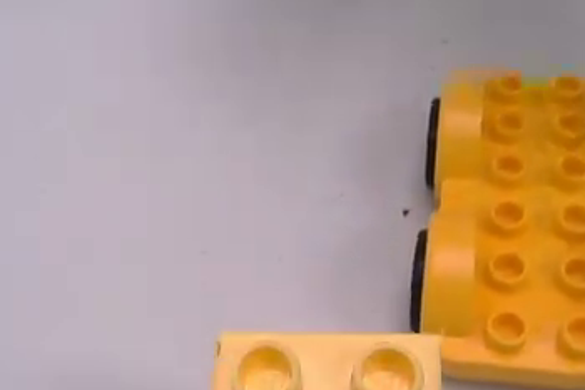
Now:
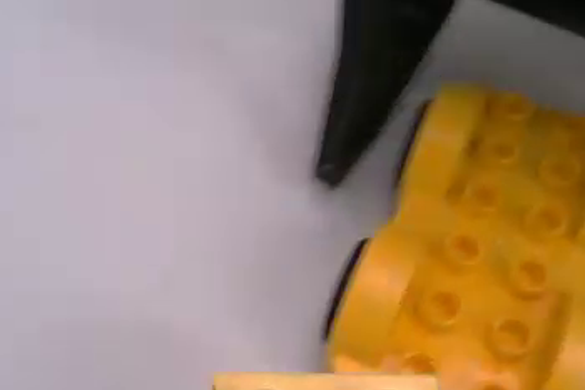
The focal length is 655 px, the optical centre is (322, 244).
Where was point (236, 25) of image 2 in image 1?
[208, 54]
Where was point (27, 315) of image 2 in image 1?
[93, 317]
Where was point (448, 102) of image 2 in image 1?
moved
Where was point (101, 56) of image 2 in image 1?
[101, 106]
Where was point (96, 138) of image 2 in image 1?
[114, 169]
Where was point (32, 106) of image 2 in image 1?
[55, 158]
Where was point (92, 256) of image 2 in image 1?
[135, 259]
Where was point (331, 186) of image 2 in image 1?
moved
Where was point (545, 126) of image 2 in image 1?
moved
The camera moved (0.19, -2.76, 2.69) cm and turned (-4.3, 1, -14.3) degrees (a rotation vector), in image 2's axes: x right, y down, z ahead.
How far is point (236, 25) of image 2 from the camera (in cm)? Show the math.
Same point in image 1: (208, 54)
Lens distortion: small
Without the rotation = (208, 54) rotated by (4.3, -1, 14.3) degrees = (251, -25)
Shift in y = -25 - 25 = -50 px
Pixels from centre = -25 - 244 = -269 px
Depth = (focal length * move down - pixels from centre * move ahead) / shift = (655 * (-2.76) - (-269) * 2.69) / (-50) = (-1807.8 - (-723.61)) / (-50) = -1084.19 / (-50) = 21.7 cm
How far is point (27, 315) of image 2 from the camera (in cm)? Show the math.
Same point in image 1: (93, 317)
Lens distortion: small
Without the rotation = (93, 317) rotated by (4.3, -1, 14.3) degrees = (76, 208)
Shift in y = 208 - 315 = -107 px
Pixels from centre = 208 - 244 = -36 px
Depth = (focal length * move down - pixels from centre * move ahead) / shift = (655 * (-2.76) - (-36) * 2.69) / (-107) = (-1807.8 - (-96.84)) / (-107) = -1710.96 / (-107) = 16.0 cm
